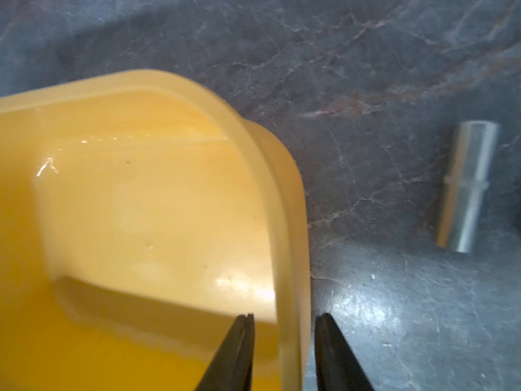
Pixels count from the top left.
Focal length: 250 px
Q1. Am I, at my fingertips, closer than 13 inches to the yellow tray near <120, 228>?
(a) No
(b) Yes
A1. b

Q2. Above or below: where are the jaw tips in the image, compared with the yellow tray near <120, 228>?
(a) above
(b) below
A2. b

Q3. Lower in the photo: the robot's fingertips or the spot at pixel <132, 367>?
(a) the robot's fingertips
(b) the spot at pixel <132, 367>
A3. b

